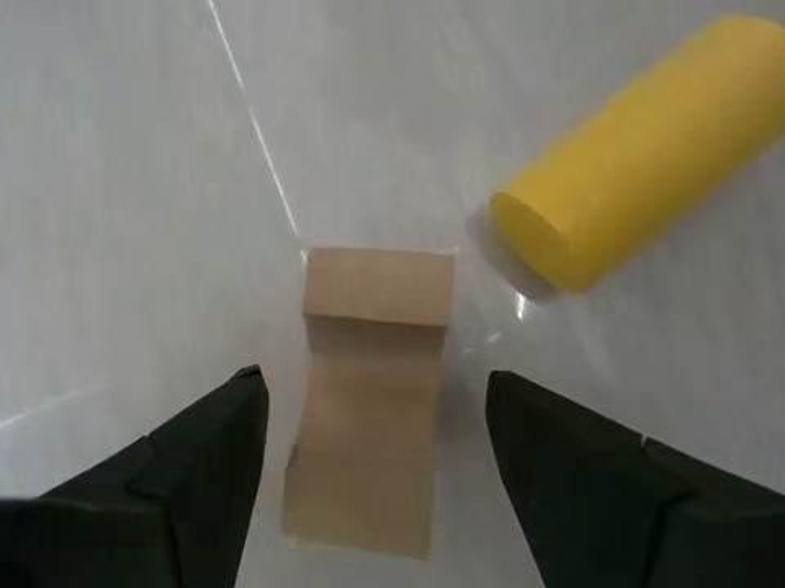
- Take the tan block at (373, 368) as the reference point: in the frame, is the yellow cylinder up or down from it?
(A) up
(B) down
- A
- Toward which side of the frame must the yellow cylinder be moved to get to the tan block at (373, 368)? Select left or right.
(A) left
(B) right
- A
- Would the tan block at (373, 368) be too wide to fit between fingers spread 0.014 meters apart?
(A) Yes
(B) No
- A
